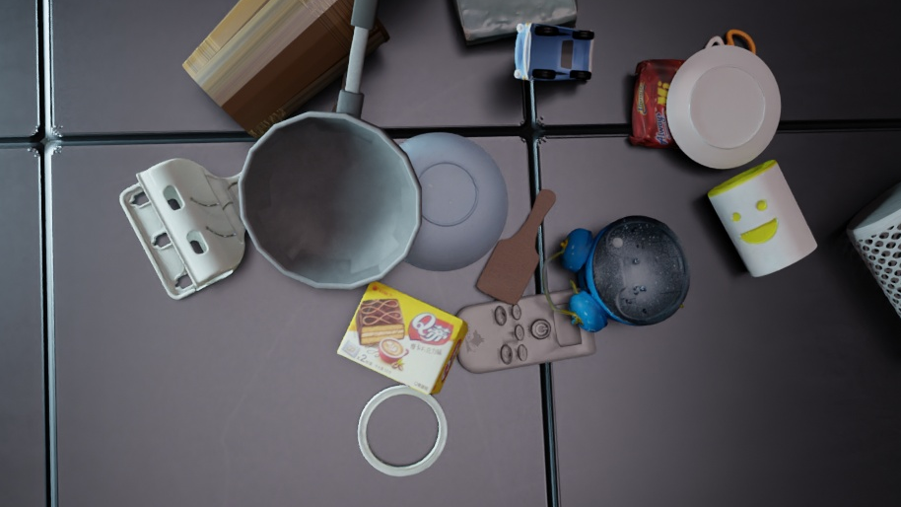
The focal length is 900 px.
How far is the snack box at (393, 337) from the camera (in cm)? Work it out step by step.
Opposite edges: (351, 318), (453, 362)
Actual span parallel to the image plane ≈ 11.3 cm
Span in the image = √((453 - 351)² + (362 - 318)²) = 111 px
Depth = focal length · actual span / span in the image = 900 · 11.3 / 111 = 91.6 cm
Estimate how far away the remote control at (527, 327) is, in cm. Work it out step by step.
Opposite edges: (457, 356), (595, 334)
Actual span parallel to the image plane ≈ 15.0 cm
Span in the image = √((595 - 457)² + (356 - 334)²) = 140 px
Depth = focal length · actual span / span in the image = 900 · 15.0 / 140 = 96.4 cm
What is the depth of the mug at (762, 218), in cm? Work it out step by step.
Opposite edges: (739, 173), (786, 268)
Actual span parallel to the image plane ≈ 11.6 cm
Span in the image = √((786 - 739)² + (268 - 173)²) = 106 px
Depth = focal length · actual span / span in the image = 900 · 11.6 / 106 = 98.5 cm
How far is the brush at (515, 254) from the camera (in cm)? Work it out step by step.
Opposite edges: (550, 189), (495, 300)
Actual span parallel to the image plane ≈ 13.4 cm
Span in the image = √((550 - 495)² + (300 - 189)²) = 124 px
Depth = focal length · actual span / span in the image = 900 · 13.4 / 124 = 97.3 cm
